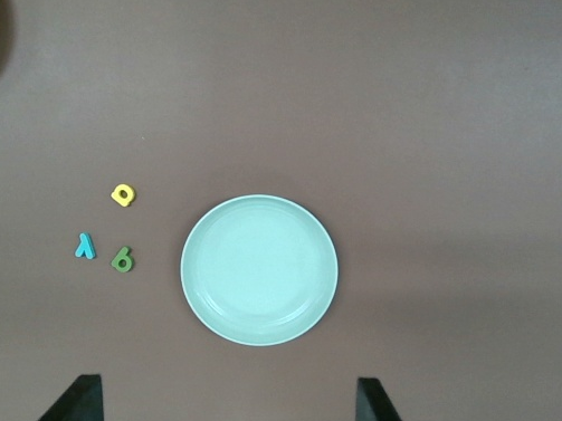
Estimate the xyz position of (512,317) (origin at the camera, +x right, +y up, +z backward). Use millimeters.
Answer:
(309, -144, -582)

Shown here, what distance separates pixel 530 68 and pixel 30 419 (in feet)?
2.679

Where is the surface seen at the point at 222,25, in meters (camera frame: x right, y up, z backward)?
(-0.069, 0.220, -0.519)

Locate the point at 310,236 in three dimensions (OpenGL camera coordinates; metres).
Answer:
(0.036, -0.033, -0.552)

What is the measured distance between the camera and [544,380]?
0.597m

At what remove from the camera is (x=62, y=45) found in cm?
51.9

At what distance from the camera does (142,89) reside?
0.529 m

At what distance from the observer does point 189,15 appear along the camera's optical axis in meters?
0.517

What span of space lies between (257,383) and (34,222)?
37.2 centimetres

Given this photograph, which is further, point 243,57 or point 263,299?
point 263,299

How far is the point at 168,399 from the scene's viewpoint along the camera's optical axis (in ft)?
1.951

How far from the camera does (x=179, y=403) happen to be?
0.596 meters

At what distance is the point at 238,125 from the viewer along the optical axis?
53.8cm

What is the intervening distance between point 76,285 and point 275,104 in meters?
0.356

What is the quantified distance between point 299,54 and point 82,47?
0.264 meters

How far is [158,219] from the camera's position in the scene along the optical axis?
0.555 meters

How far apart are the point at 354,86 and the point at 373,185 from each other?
12.4 centimetres

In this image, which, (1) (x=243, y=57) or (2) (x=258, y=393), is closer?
(1) (x=243, y=57)

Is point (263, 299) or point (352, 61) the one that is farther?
point (263, 299)

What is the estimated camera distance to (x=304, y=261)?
0.562 meters

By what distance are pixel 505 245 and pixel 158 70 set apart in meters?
0.491
